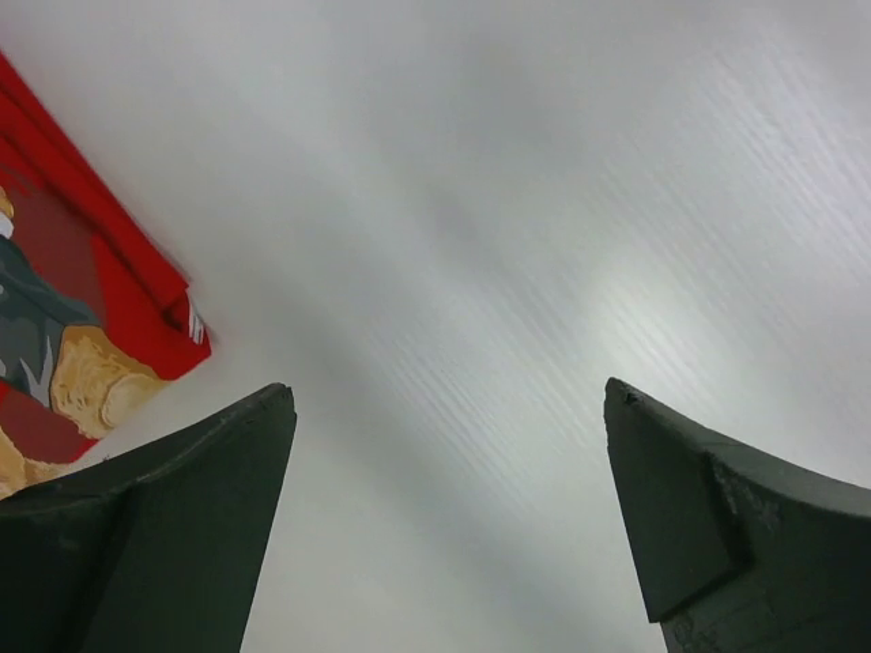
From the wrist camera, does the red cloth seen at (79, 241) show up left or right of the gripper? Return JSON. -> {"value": "left"}
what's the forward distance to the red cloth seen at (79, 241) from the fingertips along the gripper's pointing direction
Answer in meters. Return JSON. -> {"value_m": 0.110}
